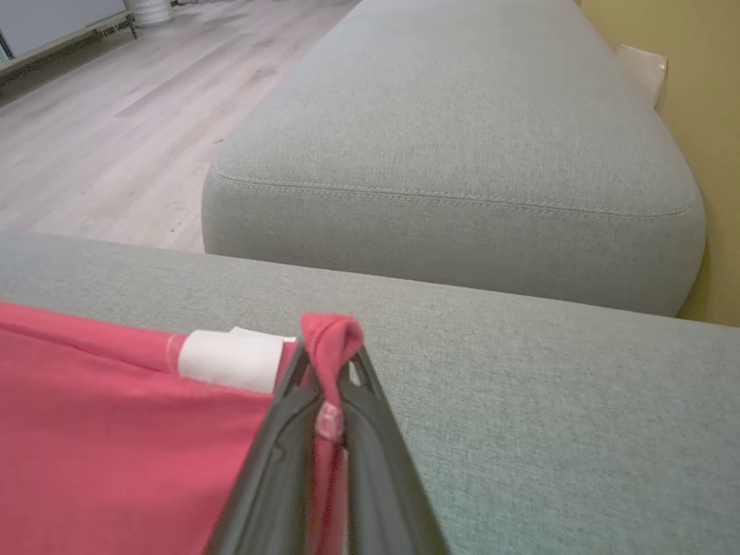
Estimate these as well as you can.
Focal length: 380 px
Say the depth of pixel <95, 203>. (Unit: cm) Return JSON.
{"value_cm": 100.3}
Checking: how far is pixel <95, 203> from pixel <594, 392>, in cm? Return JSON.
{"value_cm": 123.0}
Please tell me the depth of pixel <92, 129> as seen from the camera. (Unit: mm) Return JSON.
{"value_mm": 1373}
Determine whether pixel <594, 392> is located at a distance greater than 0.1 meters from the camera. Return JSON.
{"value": true}
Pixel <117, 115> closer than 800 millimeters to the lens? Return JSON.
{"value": false}
